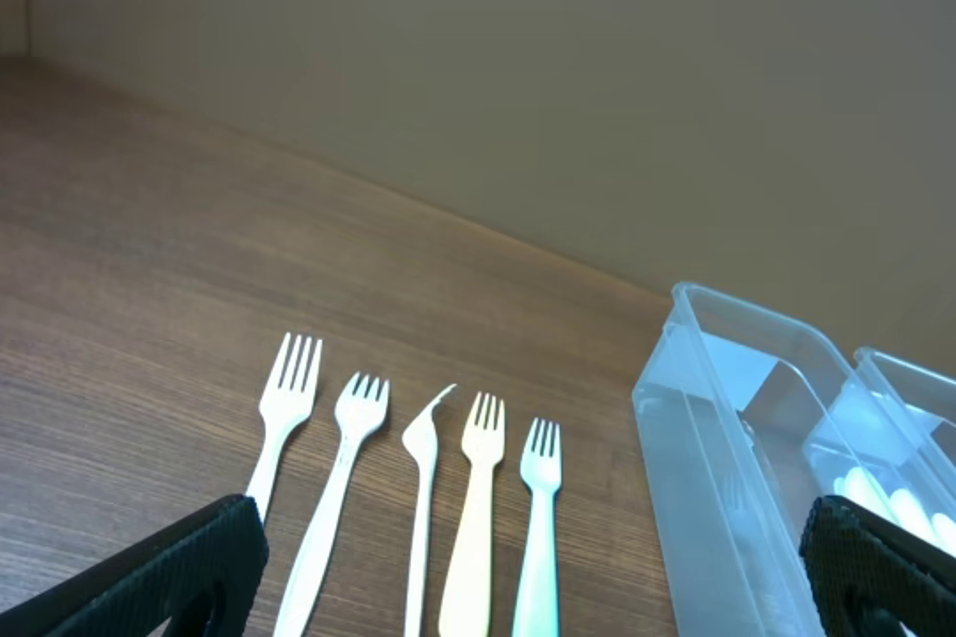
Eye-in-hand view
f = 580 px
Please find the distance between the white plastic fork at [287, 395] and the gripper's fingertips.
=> 0.268m
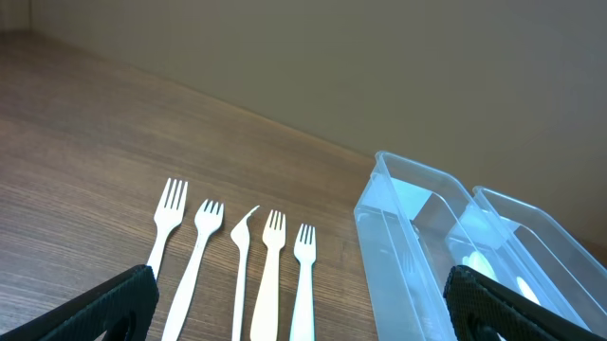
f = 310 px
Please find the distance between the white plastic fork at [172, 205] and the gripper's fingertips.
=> 0.278m
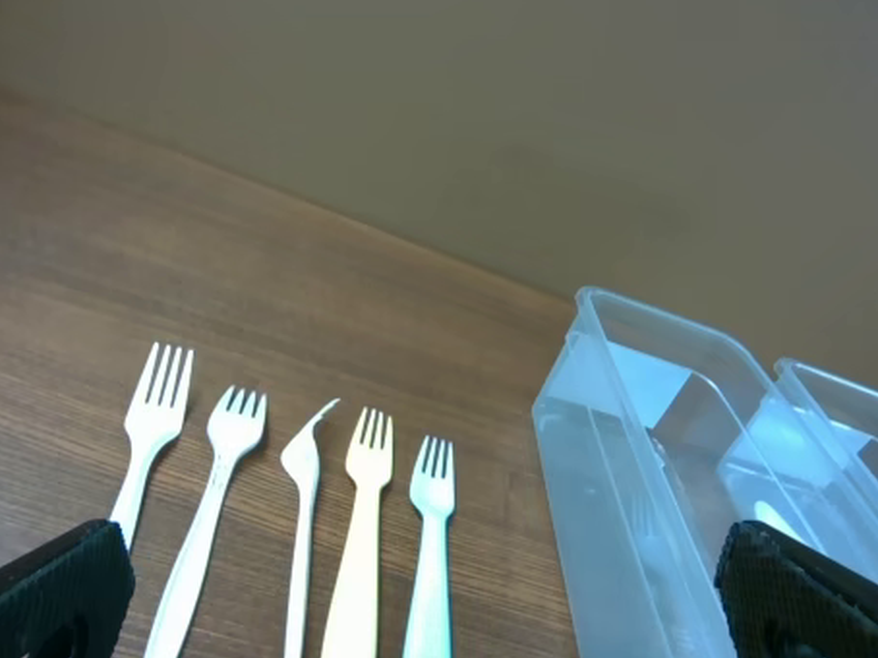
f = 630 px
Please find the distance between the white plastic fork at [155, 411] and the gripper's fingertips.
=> 0.268m
